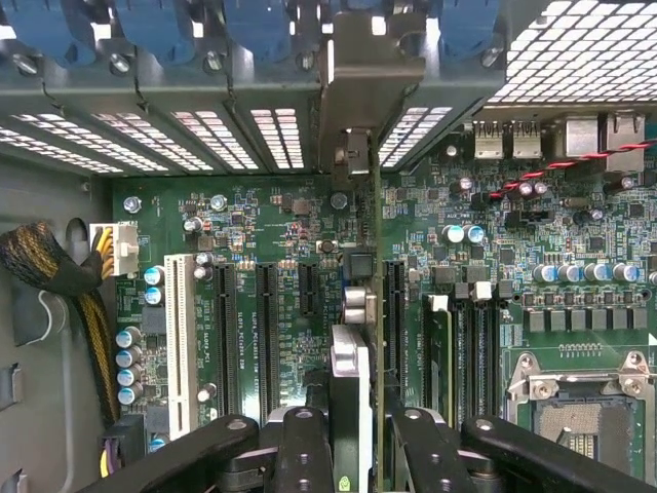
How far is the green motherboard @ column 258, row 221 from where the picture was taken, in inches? It's 7.7in away.
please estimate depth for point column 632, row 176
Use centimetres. Looks like 19.9cm.
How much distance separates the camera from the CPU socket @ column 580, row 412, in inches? The CPU socket @ column 580, row 412 sits about 7.8in away.
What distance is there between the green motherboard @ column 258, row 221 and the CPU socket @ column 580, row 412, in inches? They're about 7.3in apart.
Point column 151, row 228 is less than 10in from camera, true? Yep.
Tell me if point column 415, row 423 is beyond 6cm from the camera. Yep.
